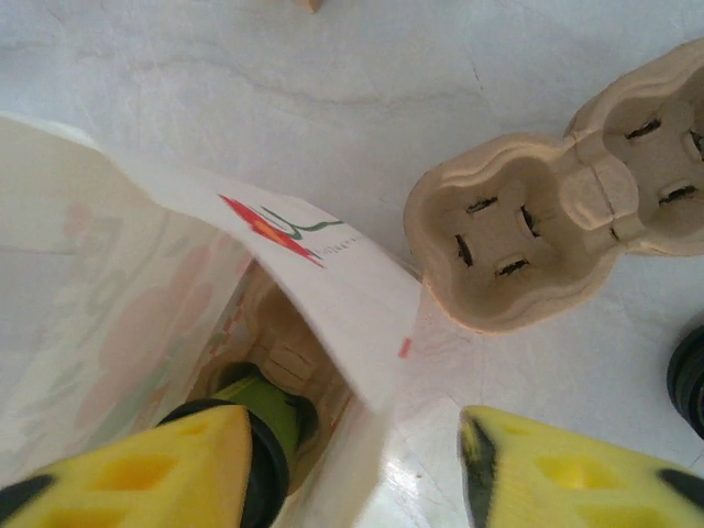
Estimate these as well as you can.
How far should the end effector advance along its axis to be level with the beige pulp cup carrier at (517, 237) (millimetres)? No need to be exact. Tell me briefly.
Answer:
Something like 194 millimetres.
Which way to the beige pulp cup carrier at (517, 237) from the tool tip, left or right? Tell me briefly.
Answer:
Right, as far as I can tell.
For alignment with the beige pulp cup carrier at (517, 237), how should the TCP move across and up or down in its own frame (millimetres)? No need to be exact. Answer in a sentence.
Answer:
Move the gripper 109 millimetres to the right and 35 millimetres down.
